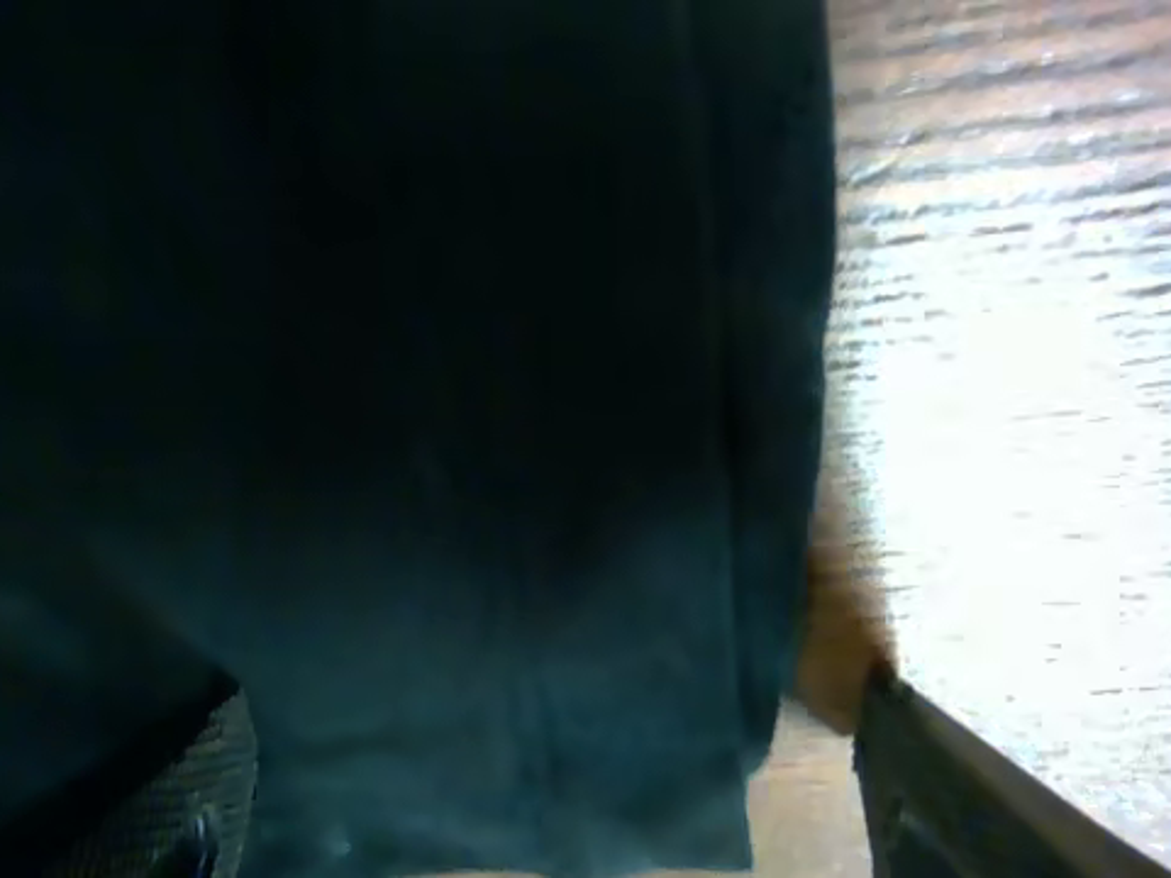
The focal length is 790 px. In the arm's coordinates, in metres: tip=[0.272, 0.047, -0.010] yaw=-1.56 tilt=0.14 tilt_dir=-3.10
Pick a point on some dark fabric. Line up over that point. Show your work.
Dark fabric: at (293, 296)
Where the gripper would land: (525, 726)
Gap right in the picture ≈ -0.018 m
Gap up in the picture ≈ 0.056 m
Picture right, in the arm's axes = (cos(yaw), sin(yaw)) = (cos(-1.56), sin(-1.56)) = (0.011, -1.000)
Picture up, in the arm's axes = (-sin(yaw), cos(yaw)) = (1.000, 0.011)
Move = gap right * picture right + gap up * picture up = -0.018 * (0.011, -1.000) + 0.056 * (1.000, 0.011) = (0.056, 0.019) m
Target = tip + move = (0.272, 0.047) + (0.056, 0.019) = (0.328, 0.066) m
Distance to move = sqrt(0.056^2 + 0.019^2) = 0.059 m
Lined up before moving (within 0.02 m)? 0.059 >= 0.02, so no
